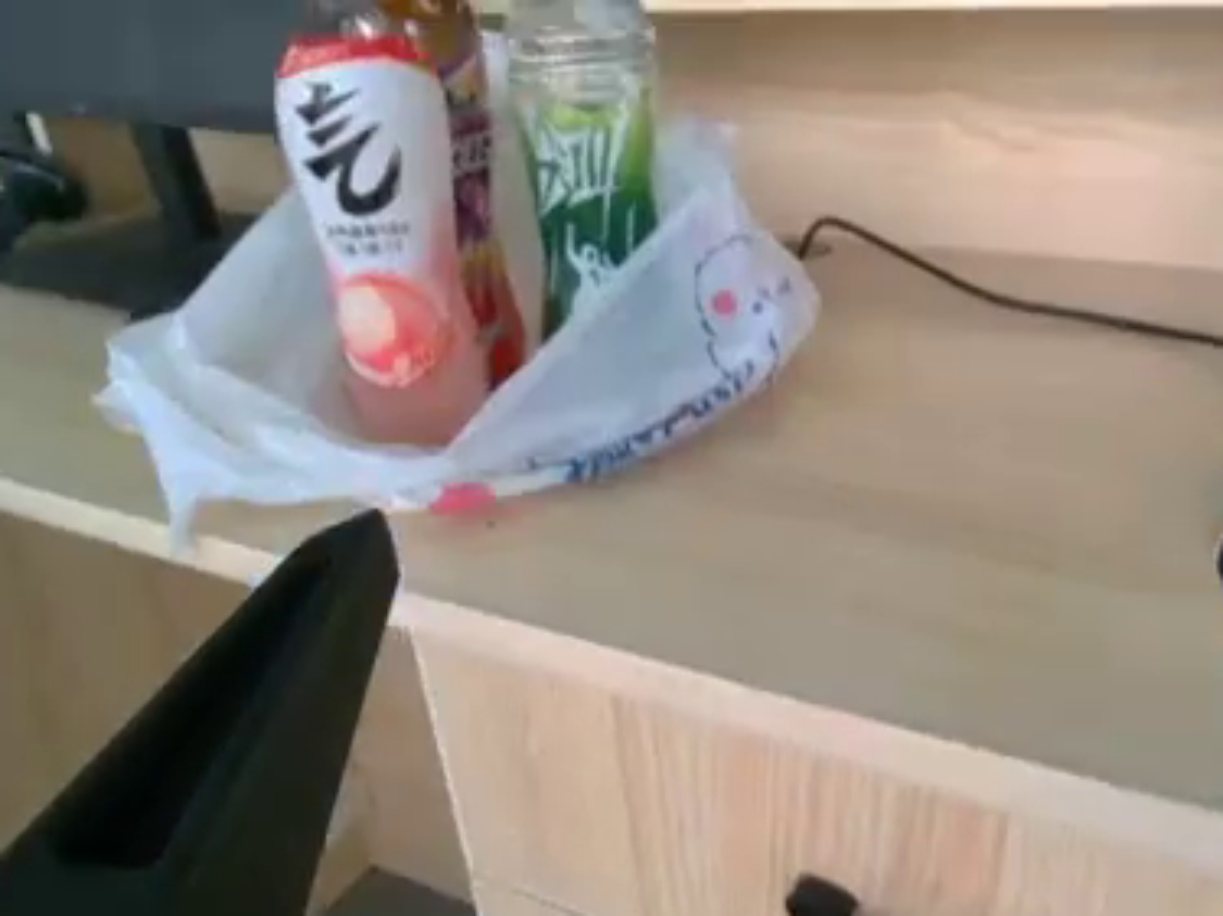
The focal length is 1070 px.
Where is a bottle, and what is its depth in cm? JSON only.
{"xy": [608, 226], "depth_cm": 49.1}
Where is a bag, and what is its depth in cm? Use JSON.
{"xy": [683, 337], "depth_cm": 48.3}
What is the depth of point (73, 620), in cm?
108.4
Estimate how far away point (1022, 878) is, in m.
0.337
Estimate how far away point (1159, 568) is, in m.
0.396
